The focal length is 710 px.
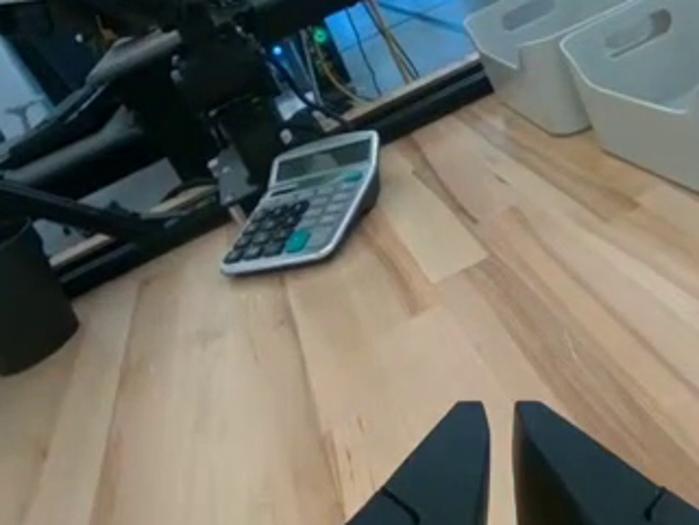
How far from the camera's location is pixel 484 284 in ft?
1.41

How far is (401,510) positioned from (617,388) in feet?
0.87

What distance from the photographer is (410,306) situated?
448 mm

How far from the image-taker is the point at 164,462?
418 millimetres

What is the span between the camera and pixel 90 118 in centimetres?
116.9

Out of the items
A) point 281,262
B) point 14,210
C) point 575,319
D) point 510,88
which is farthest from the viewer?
point 14,210

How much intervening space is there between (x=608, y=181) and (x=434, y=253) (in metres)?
0.13

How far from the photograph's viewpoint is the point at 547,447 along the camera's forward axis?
0.09 m

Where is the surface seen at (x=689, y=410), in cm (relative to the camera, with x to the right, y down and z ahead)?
(14.2, 6.2, 27.6)

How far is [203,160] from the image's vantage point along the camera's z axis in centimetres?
109.1

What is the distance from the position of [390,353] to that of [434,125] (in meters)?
0.38

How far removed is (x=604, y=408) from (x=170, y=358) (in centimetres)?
33.6

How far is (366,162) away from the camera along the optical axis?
2.049 ft

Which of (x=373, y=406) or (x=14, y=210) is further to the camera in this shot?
(x=14, y=210)

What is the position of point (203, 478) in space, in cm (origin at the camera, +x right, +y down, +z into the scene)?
(-7.8, 11.7, 38.8)

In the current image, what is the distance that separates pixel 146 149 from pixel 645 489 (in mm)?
1092

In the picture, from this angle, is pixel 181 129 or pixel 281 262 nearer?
pixel 281 262

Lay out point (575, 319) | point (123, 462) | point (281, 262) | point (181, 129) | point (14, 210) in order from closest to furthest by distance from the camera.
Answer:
1. point (575, 319)
2. point (123, 462)
3. point (281, 262)
4. point (14, 210)
5. point (181, 129)

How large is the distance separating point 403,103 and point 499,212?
0.31 m

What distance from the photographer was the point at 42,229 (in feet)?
2.74

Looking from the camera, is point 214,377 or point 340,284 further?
point 340,284

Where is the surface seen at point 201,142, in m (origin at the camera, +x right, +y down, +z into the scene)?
(-0.213, -0.174, 1.090)

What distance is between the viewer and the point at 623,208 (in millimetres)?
435
